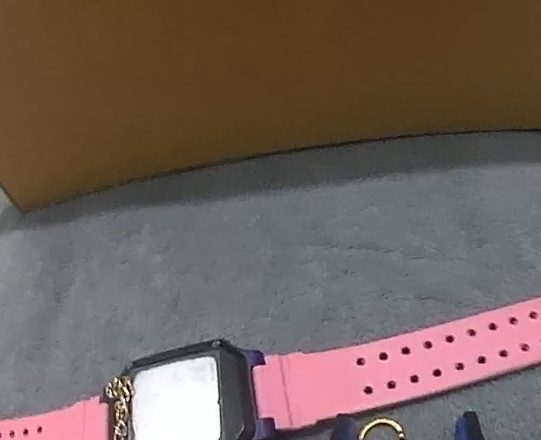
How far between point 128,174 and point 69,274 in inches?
1.99

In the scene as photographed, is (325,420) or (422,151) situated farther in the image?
(422,151)

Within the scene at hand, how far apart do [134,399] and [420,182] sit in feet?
0.401

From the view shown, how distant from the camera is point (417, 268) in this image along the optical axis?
0.145 meters

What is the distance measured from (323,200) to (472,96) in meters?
0.069

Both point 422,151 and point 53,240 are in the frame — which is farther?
point 53,240

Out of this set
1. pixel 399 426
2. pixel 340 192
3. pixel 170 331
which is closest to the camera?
pixel 399 426

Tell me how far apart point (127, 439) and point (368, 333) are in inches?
3.08

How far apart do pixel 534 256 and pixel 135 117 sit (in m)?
0.158

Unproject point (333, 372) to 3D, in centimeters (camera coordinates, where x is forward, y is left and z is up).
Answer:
(12.7, -1.7, -4.2)

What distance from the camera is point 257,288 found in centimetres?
15.7

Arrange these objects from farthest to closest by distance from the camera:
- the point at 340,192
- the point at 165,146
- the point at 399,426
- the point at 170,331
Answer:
the point at 165,146 → the point at 340,192 → the point at 170,331 → the point at 399,426

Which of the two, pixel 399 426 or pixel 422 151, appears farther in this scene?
pixel 422 151

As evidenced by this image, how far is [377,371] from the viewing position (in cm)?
12.4

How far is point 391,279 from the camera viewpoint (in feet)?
0.476

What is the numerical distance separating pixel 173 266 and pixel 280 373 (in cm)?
6.4

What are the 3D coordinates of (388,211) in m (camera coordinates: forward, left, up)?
(0.164, -0.041, 0.003)

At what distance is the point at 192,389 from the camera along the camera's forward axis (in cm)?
12.7

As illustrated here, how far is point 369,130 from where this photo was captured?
18.5cm

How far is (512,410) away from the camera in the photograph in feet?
0.350

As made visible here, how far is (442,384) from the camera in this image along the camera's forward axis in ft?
0.380

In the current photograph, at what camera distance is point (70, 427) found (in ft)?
0.438

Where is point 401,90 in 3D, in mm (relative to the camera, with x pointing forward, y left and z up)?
(170, -46, 49)
